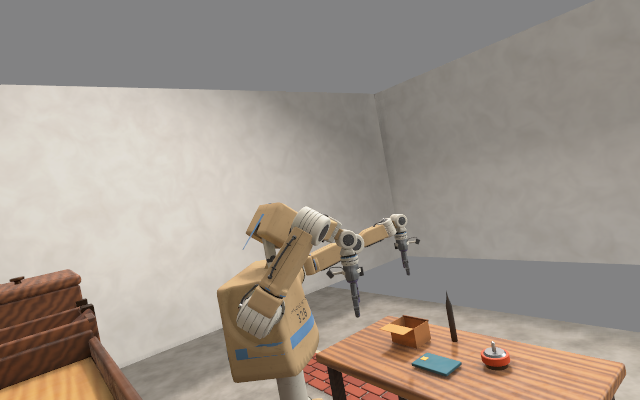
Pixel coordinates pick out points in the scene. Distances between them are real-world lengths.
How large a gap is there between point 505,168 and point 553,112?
1036 millimetres

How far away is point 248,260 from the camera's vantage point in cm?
564.1

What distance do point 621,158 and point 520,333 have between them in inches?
114.36

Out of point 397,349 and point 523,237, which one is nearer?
point 397,349

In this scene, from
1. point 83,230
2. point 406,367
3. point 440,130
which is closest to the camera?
point 406,367

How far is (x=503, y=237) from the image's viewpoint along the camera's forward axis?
612.1cm

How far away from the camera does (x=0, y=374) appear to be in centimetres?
123.7

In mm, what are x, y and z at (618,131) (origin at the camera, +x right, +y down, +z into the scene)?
(3778, -867, 4759)

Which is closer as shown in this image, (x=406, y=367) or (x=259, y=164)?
(x=406, y=367)

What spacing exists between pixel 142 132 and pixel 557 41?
568.3 cm

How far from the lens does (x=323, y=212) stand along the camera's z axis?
6604 millimetres

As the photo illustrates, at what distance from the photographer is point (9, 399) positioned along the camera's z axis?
45.00 inches

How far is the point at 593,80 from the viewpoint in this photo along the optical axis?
4.874 m

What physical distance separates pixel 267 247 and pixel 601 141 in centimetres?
536.6

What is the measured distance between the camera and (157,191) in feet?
16.172

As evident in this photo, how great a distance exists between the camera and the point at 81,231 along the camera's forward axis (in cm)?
437.3

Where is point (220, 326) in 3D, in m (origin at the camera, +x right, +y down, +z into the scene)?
(-1.399, 1.779, 5.289)

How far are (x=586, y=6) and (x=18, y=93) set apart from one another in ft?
22.560

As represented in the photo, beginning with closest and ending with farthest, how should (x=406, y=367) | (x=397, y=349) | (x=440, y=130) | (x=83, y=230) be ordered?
1. (x=406, y=367)
2. (x=397, y=349)
3. (x=83, y=230)
4. (x=440, y=130)

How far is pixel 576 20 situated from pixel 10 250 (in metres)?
7.278

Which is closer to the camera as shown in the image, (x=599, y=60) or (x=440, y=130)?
(x=599, y=60)

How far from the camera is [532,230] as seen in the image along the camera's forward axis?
575.5cm

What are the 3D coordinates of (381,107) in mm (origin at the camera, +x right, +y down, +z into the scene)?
(1250, -1880, 7644)
